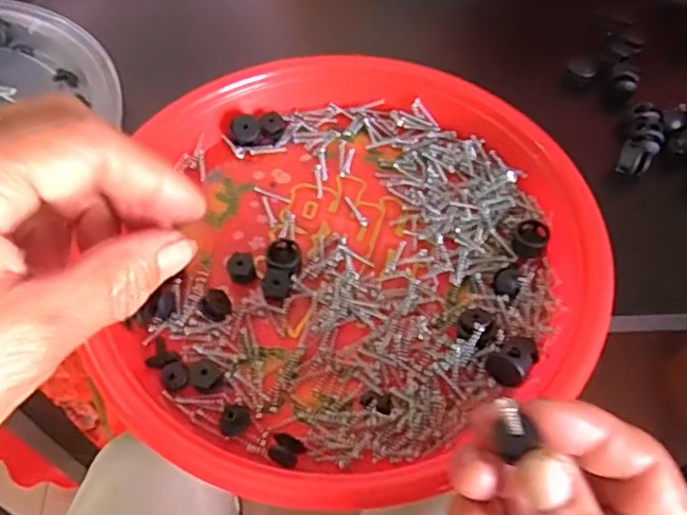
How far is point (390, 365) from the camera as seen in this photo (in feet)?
0.92

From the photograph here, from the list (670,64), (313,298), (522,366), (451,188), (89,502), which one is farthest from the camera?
(89,502)

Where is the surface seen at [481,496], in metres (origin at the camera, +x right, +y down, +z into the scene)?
(0.041, 0.070, 0.190)

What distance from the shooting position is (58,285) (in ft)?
0.55

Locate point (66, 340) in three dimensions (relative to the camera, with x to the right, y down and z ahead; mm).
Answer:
(-72, 21, 167)

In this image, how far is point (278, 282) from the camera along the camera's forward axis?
0.30 metres

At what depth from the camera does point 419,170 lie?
0.34 meters

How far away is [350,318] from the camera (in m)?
0.30

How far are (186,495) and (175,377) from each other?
0.27 meters

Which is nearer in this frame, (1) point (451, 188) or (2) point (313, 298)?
(2) point (313, 298)

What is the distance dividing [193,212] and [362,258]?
132mm

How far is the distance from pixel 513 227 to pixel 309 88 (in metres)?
0.14

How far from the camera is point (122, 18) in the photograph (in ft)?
1.75

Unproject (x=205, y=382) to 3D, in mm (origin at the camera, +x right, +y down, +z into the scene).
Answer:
(-59, 53, 274)

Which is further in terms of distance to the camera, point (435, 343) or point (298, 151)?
point (298, 151)

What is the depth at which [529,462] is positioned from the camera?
18.3 centimetres

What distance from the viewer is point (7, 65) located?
16.10 inches

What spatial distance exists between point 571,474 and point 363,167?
206mm

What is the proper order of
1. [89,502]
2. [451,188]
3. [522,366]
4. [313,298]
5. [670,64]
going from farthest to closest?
1. [89,502]
2. [670,64]
3. [451,188]
4. [313,298]
5. [522,366]

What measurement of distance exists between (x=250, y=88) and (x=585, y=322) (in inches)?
8.51

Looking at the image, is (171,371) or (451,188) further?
(451,188)

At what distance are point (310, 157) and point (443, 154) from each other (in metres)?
0.07

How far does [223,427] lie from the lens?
0.880 ft
